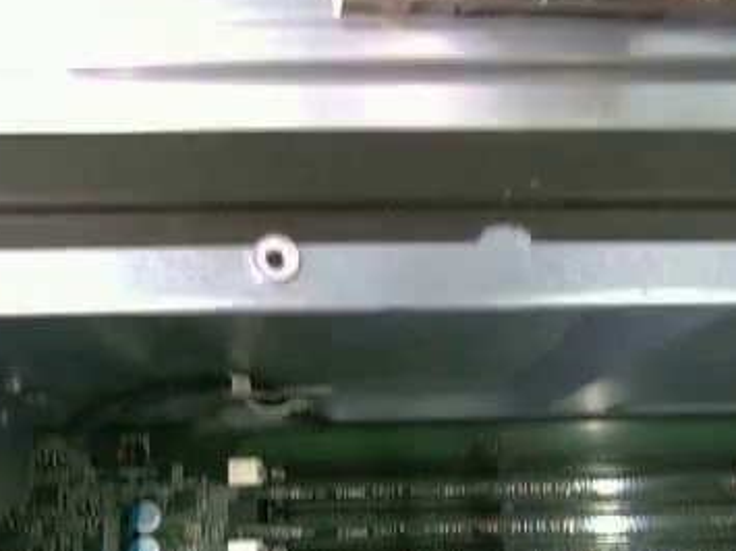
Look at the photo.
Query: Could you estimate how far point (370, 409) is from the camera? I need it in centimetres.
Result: 21.8 centimetres
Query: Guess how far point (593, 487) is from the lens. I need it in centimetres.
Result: 22.9 centimetres
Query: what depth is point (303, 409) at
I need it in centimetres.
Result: 21.3 centimetres
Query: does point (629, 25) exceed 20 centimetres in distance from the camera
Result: yes
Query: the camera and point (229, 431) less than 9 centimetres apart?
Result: no
